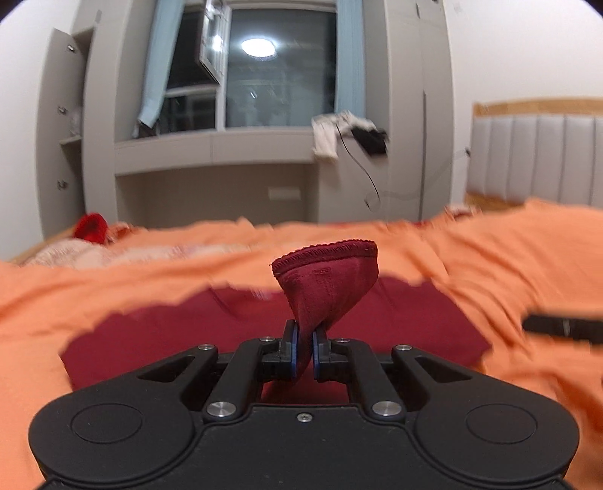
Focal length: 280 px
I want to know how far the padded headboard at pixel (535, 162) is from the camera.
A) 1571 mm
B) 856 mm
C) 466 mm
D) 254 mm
B) 856 mm
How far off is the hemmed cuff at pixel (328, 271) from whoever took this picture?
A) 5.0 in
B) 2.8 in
A) 5.0 in
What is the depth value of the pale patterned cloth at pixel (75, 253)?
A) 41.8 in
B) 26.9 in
B) 26.9 in
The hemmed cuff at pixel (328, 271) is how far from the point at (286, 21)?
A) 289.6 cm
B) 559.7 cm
A) 289.6 cm
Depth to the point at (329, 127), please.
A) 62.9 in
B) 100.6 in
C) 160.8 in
A) 62.9 in
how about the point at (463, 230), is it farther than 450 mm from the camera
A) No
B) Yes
B) Yes
